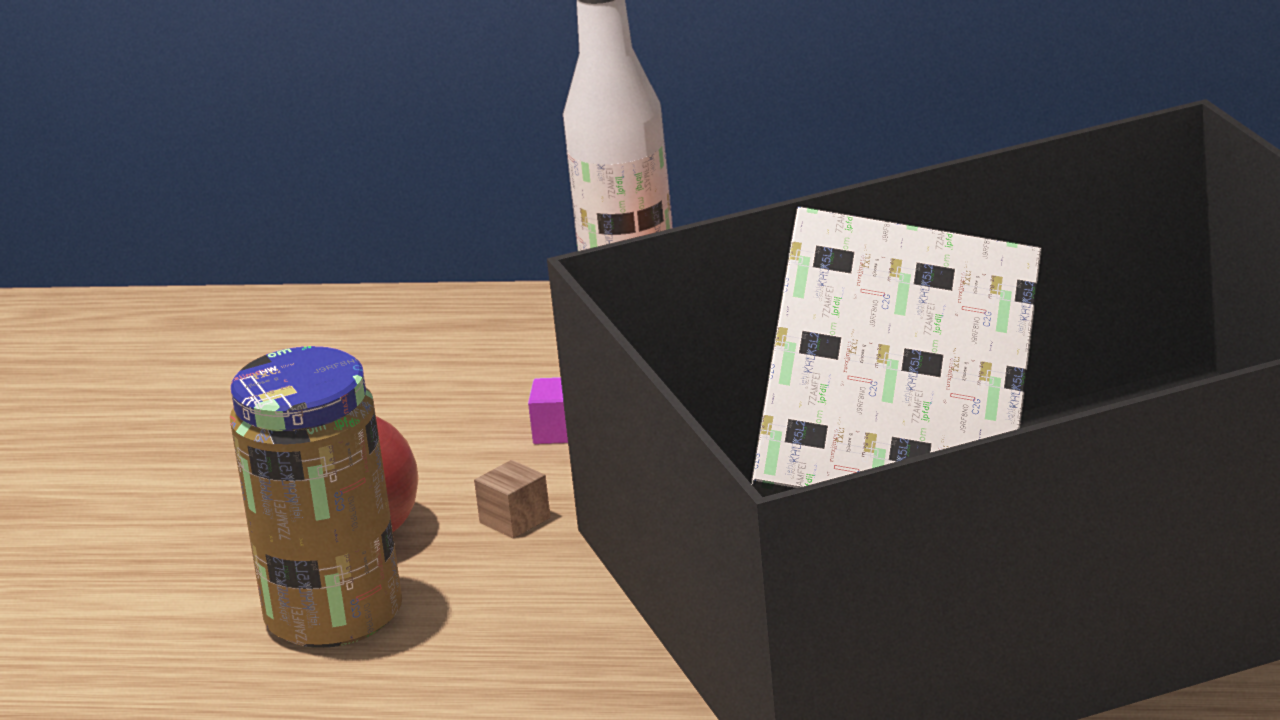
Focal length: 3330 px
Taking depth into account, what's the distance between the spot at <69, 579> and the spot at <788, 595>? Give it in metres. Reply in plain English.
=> approx 0.50 m
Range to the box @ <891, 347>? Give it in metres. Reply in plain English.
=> Close to 1.68 m.
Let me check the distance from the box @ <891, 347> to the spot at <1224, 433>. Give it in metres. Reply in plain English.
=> Estimated: 0.18 m.
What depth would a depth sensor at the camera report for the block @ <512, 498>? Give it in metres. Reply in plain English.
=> Maybe 1.86 m.
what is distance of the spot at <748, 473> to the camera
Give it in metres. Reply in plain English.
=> Maybe 1.89 m.
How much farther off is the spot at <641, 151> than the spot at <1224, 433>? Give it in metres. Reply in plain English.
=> 0.41 m, approximately.
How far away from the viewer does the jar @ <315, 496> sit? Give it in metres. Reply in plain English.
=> Depth: 1.73 m.
